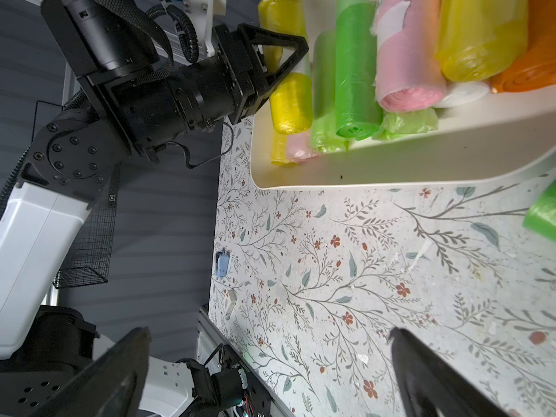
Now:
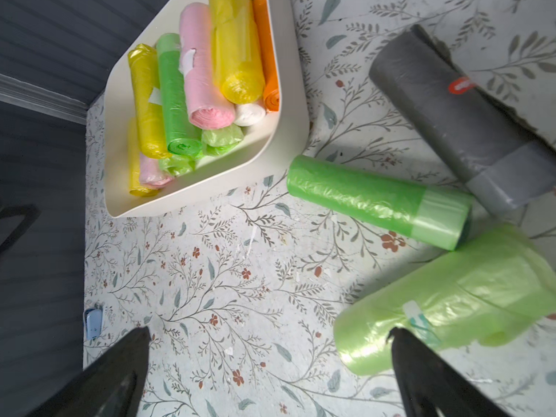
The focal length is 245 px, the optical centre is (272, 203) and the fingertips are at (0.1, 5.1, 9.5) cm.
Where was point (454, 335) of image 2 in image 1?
out of view
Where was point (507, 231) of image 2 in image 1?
out of view
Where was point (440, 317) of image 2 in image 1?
out of view
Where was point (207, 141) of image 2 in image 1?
[387, 127]
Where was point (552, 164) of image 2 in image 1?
out of view
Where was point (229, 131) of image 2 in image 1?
[421, 115]
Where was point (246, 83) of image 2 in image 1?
[496, 55]
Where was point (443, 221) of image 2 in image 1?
out of view
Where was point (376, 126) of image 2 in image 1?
out of view
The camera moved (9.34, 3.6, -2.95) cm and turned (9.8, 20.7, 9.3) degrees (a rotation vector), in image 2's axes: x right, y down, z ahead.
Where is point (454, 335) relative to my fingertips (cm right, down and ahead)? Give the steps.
Match in image 1: out of view, so can't triangulate
Depth ≈ 15.6 cm
Right of the camera ≈ 11.6 cm
Down from the camera ≈ 7.9 cm
Offset = (right, down, depth) - fingertips = (11.6, 7.9, 15.6) - (0.1, 5.1, 9.5) = (11.5, 2.8, 6.1) cm
If I closed now, would that point be between the fingertips? no
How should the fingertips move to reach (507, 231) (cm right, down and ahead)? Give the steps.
Match in image 1: out of view, so can't triangulate
Depth ≈ 15.6 cm
Right of the camera = (x - centre x) × depth / focal length = (507 - 272) × 15.6 / 245 = 15.0 cm
Down from the camera = (y - centre y) × depth / focal length = (231 - 203) × 15.6 / 245 = 1.8 cm
Offset = (right, down, depth) - fingertips = (15.0, 1.8, 15.6) - (0.1, 5.1, 9.5) = (14.9, -3.3, 6.1) cm
If I closed now, would that point be between the fingertips? no
